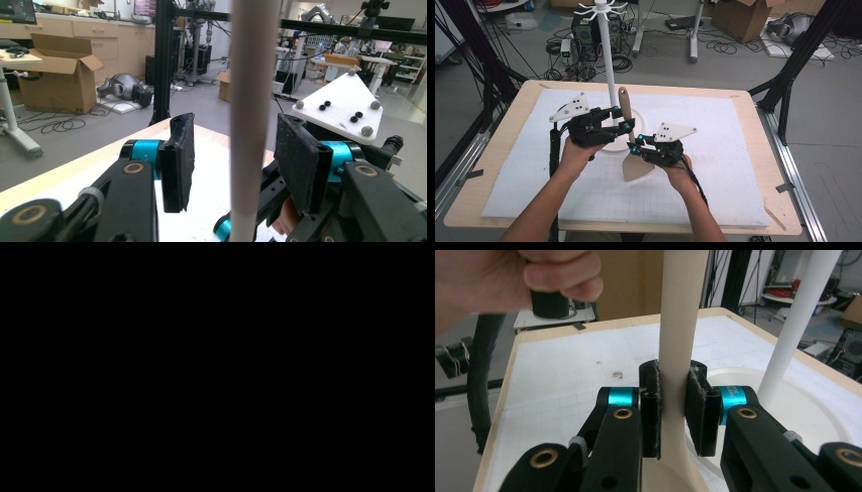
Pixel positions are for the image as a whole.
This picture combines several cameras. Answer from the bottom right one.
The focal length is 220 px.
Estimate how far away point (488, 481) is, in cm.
22.1
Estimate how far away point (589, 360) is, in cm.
41.0
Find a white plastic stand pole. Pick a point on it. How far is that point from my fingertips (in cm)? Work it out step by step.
Where the fingertips would meet: at (665, 383), depth ≈ 11.2 cm
White plastic stand pole: at (798, 321), depth ≈ 20.6 cm
Forward = object depth − fingertip depth = 20.6 − 11.2 = 9.4 cm
Right of the fingertips ≈ 13.4 cm
Down from the fingertips ≈ -5.3 cm
Total distance = √(forward² + right² + down²) = √(9.4² + 13.4² + (-5.3)²) = 17.2 cm
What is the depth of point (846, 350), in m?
1.29
